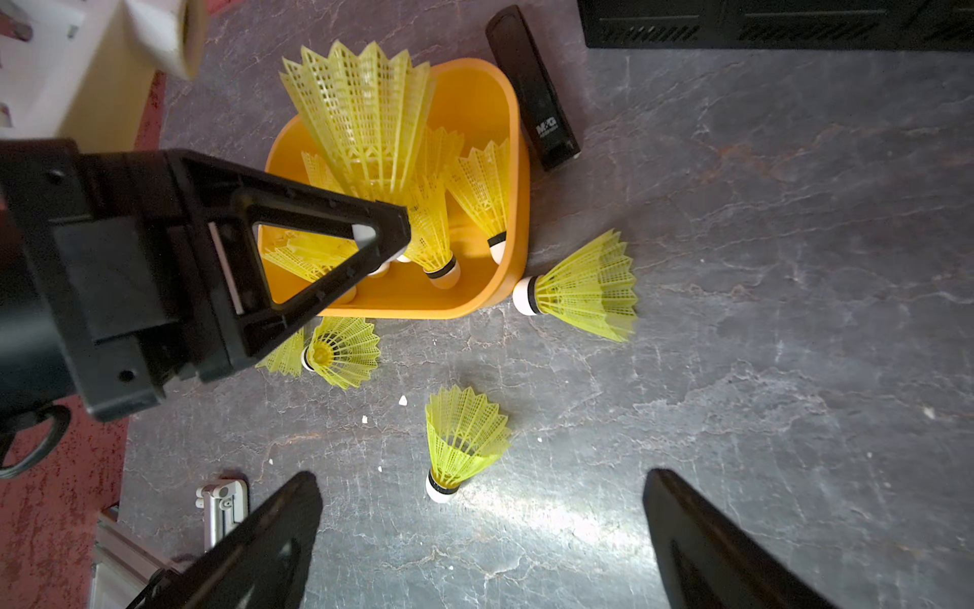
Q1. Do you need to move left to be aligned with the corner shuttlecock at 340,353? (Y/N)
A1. Y

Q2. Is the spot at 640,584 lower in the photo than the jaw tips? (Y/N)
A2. Y.

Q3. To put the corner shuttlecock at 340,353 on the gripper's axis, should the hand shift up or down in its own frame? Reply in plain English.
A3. In the tool frame, pointing straight at the corner shuttlecock at 340,353 requires the gripper to move down.

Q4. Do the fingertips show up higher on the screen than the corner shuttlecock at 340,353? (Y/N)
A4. N.

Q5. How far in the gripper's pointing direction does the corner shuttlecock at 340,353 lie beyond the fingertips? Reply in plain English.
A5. Measured along the approach axis, the fingertips are short of the corner shuttlecock at 340,353 by 21.6 centimeters.

